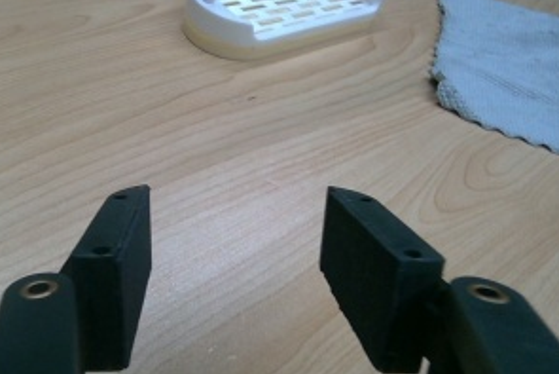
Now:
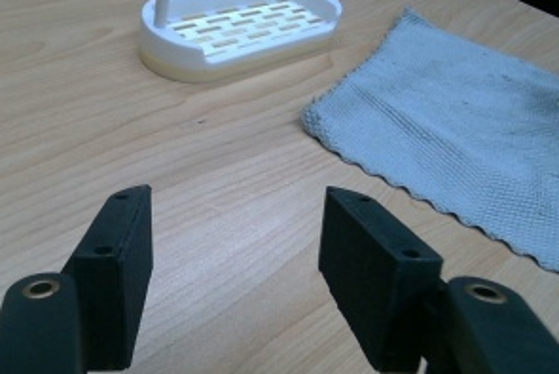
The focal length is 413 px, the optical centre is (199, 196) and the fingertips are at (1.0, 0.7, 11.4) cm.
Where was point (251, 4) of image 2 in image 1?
out of view
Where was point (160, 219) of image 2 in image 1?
[219, 191]
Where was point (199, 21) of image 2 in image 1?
out of view
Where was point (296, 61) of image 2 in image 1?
[338, 43]
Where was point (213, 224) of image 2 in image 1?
[272, 198]
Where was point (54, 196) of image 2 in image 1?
[112, 166]
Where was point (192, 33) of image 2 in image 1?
[237, 10]
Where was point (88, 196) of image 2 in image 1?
[146, 167]
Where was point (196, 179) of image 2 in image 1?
[251, 153]
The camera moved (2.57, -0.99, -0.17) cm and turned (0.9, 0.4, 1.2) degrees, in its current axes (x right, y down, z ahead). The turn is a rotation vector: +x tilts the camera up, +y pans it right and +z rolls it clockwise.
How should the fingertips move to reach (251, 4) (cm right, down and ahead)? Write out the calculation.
Match in image 1: out of view, so can't triangulate
Estimated depth ~ 32.1 cm
Right of the camera = (x - centre x) * depth / focal length = (251 - 199) * 32.1 / 413 = 4.0 cm
Down from the camera = (y - centre y) * depth / focal length = (4 - 196) * 32.1 / 413 = -14.9 cm
From the fingertips = (right, down, depth) - fingertips = (4.0, -14.9, 32.1) - (1.0, 0.7, 11.4) = (3.0, -15.6, 20.7) cm
Would closing now pinch that exact spot? no
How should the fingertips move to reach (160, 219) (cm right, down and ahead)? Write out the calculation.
Match in image 1: (219, 191)
Lens distortion: small
Corrected for the turn = (219, 191) rotated by (-0.9, -0.4, -1.2) degrees = (216, 197)
Shift in x = 216 - 160 = 56 px
Pixels from centre = 216 - 199 = 17 px
Depth = (focal length * move right - pixels from centre * move ahead) / shift = (413 * 2.57 - 17 * (-0.17)) / 56 = (1061.41 - (-2.89)) / 56 = 1064.3 / 56 = 19.0 cm
Right of the camera = (x - centre x) * depth / focal length = (160 - 199) * 19.0 / 413 = -1.8 cm
Down from the camera = (y - centre y) * depth / focal length = (219 - 196) * 19.0 / 413 = 1.1 cm
From the fingertips = (right, down, depth) - fingertips = (-1.8, 1.1, 19.0) - (1.0, 0.7, 11.4) = (-2.8, 0.4, 7.6) cm
Would closing now pinch that exact spot? no
